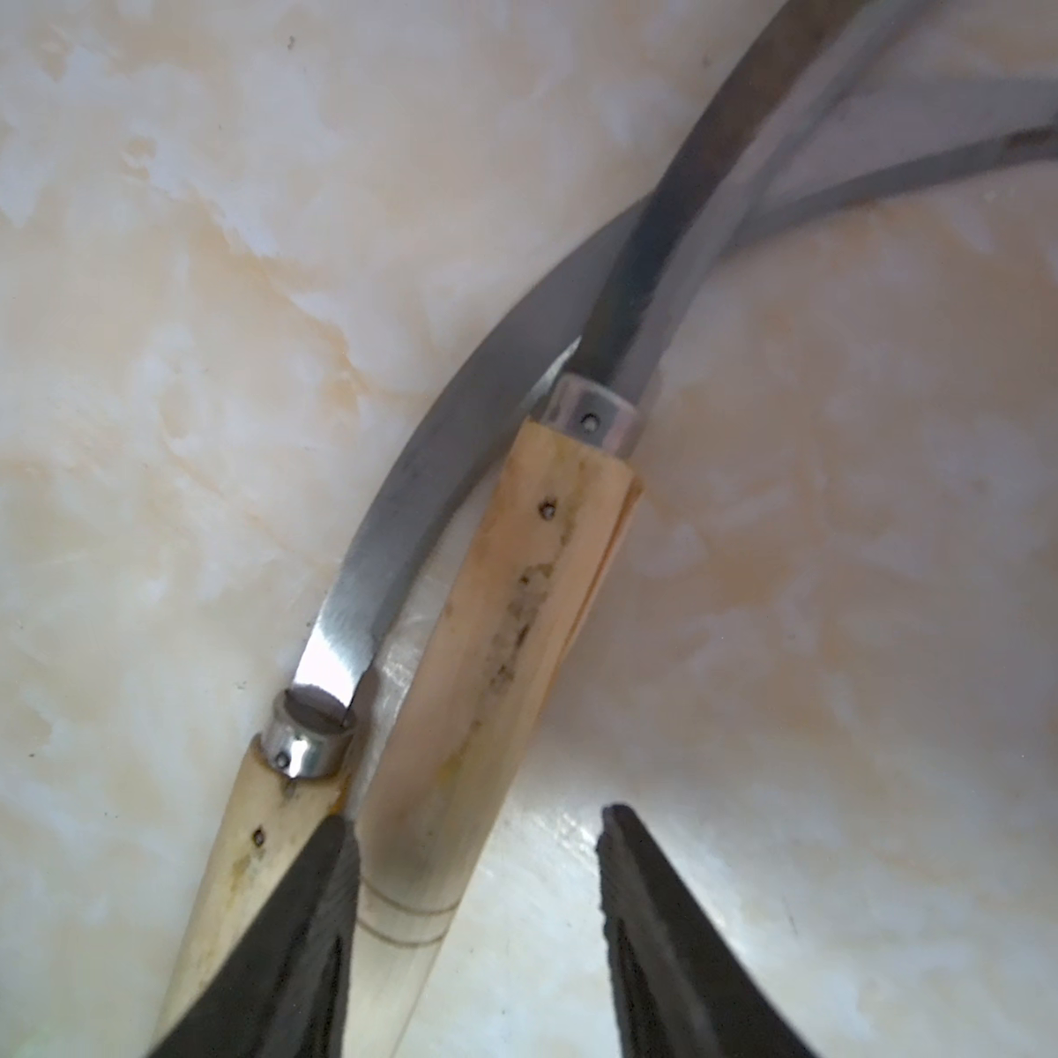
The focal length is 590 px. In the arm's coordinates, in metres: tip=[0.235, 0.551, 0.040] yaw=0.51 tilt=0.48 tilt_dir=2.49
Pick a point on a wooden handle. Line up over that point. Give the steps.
Wooden handle: at (566, 494)
Spot straight below the gripper: (488, 839)
Offset right in the image ≈ 0.012 m
Offset up in the image ≈ 0.053 m
Image right, in the arm's axes = (cos(yaw), sin(yaw)) = (cos(0.51), sin(0.51)) = (0.873, 0.488)
Image up, in the arm's axes = (-sin(yaw), cos(yaw)) = (-0.488, 0.873)
Move = offset right * image right + offset up * image up = 0.012 * (0.873, 0.488) + 0.053 * (-0.488, 0.873) = (-0.015, 0.052) m
Goal = tip + move = (0.235, 0.551) + (-0.015, 0.052) = (0.220, 0.603) m
Distance to move = sqrt((-0.015)^2 + 0.052^2) = 0.054 m
Already lined up (within 0.02 m)? 0.054 >= 0.02, so no
